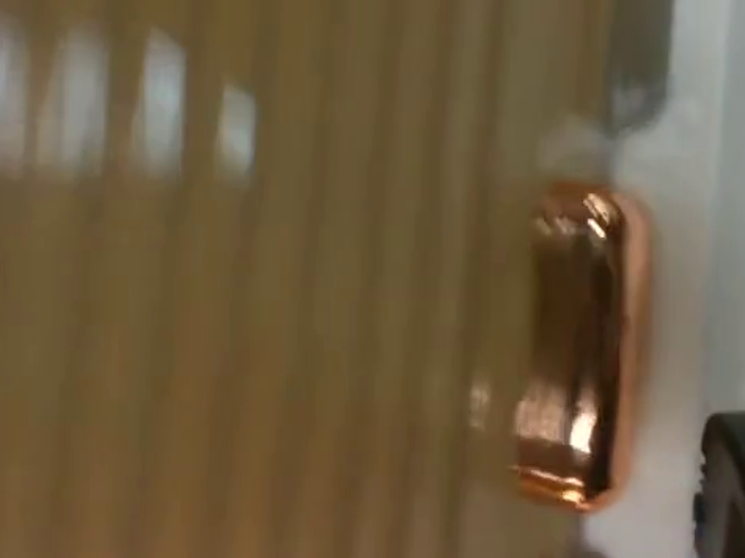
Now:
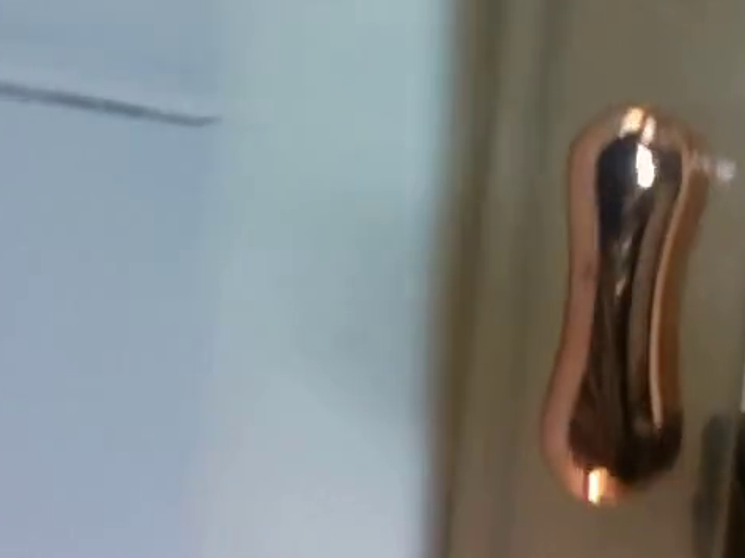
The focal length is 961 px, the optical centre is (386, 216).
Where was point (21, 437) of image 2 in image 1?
out of view
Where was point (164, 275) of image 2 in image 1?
out of view
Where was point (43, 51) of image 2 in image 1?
out of view
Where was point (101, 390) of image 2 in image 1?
out of view
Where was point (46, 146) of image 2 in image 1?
out of view
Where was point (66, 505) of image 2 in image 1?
out of view
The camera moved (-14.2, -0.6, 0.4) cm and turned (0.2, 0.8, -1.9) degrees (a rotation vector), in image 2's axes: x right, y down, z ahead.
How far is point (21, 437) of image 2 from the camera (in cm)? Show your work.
Match in image 1: out of view, so can't triangulate
Depth by eye ≈ 39.3 cm
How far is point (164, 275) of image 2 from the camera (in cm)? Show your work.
Match in image 1: out of view, so can't triangulate
Depth by eye ≈ 42.6 cm
